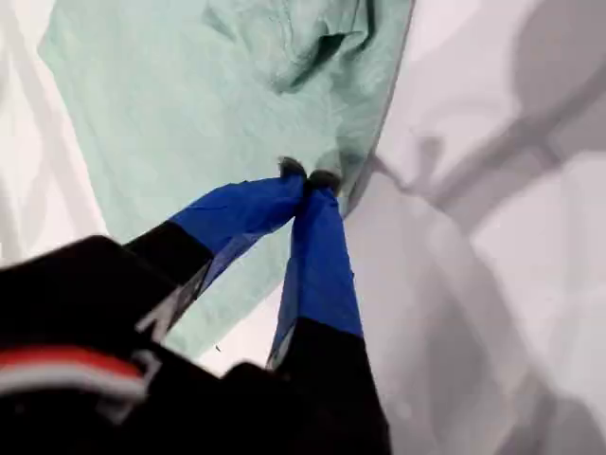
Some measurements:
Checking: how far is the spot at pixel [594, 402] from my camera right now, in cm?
12.8 centimeters

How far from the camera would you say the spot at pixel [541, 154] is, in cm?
12.8 centimeters

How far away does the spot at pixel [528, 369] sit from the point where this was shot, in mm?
138 millimeters

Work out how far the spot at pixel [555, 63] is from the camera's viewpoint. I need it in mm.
123 millimeters

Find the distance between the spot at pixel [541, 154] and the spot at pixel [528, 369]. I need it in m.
0.063 meters

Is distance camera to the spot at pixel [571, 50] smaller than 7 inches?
yep

